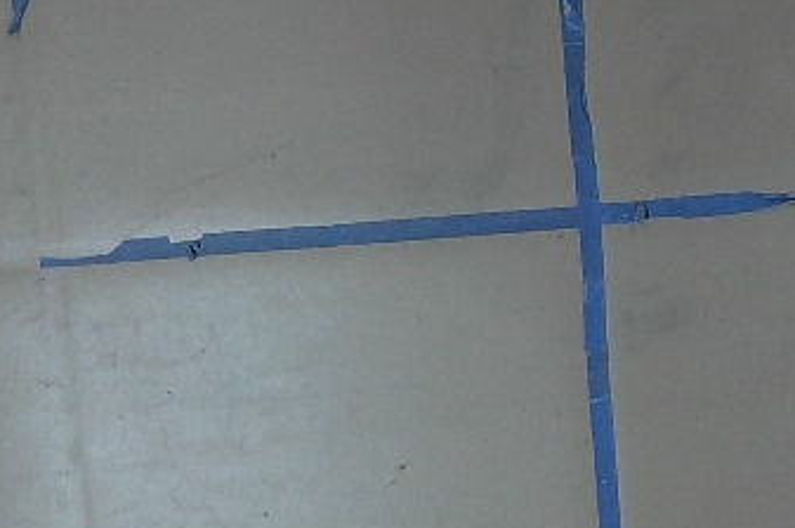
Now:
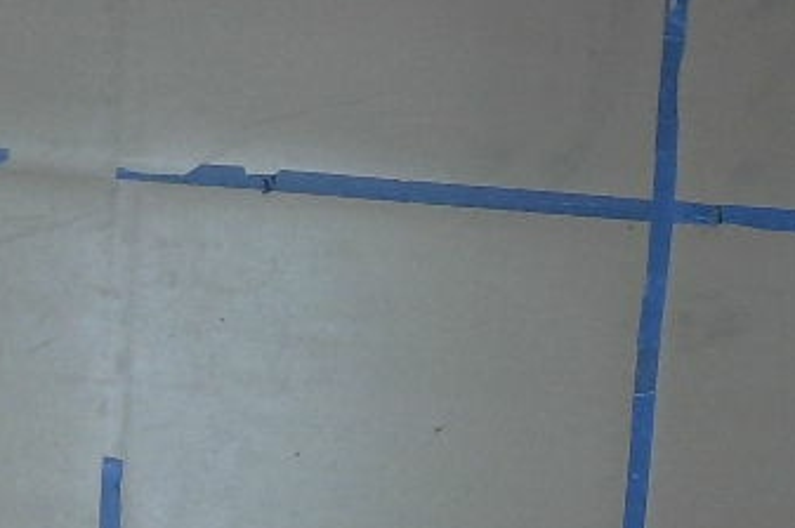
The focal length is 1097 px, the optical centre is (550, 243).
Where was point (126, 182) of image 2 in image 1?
[51, 270]
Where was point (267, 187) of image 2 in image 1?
[194, 253]
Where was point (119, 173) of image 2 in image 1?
[42, 262]
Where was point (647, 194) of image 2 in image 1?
[571, 201]
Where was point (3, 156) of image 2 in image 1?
out of view
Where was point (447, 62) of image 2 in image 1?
[353, 101]
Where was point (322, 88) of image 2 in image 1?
[232, 146]
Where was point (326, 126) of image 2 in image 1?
[243, 183]
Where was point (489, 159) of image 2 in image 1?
[410, 190]
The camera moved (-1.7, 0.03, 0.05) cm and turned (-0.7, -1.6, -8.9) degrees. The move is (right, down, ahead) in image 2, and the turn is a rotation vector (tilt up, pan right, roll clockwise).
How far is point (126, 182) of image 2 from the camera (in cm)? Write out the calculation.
Same point in image 1: (51, 270)
Lens distortion: small
Without the rotation = (51, 270) rotated by (0.7, 1.6, 8.9) degrees = (90, 182)
Disparity in x = 90 - 126 = -36 px
Pixels from centre = 90 - 550 = -460 px
Depth = (focal length × move right - pixels from centre × move ahead) / disparity = (1097 × (-1.7) - (-460) × 0.05) / (-36) = (-1864.9 - (-23)) / (-36) = -1841.9 / (-36) = 51.2 cm
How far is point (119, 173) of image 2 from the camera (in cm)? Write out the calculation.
Same point in image 1: (42, 262)
Lens distortion: small
Without the rotation = (42, 262) rotated by (0.7, 1.6, 8.9) degrees = (83, 173)
Disparity in x = 83 - 119 = -36 px
Pixels from centre = 83 - 550 = -467 px
Depth = (focal length × move right - pixels from centre × move ahead) / disparity = (1097 × (-1.7) - (-467) × 0.05) / (-36) = (-1864.9 - (-23.35)) / (-36) = -1841.55 / (-36) = 51.2 cm
